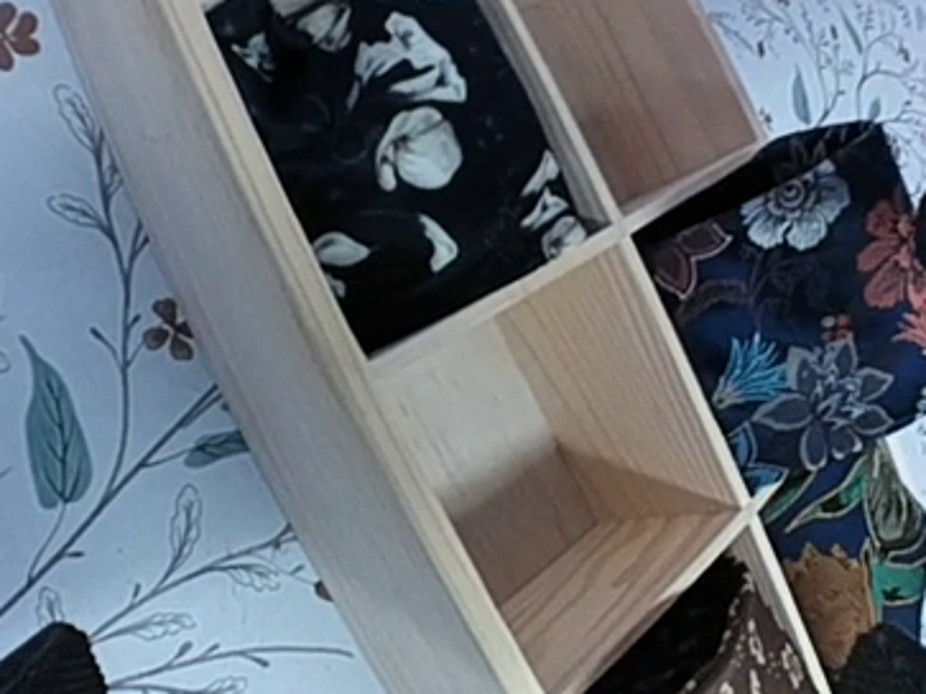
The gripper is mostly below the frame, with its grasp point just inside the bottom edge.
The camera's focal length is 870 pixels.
What's the distance between the gripper's fingertips and the wooden tray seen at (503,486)? Answer in a sentence. Measured from the fingertips, the wooden tray is 0.127 metres away.
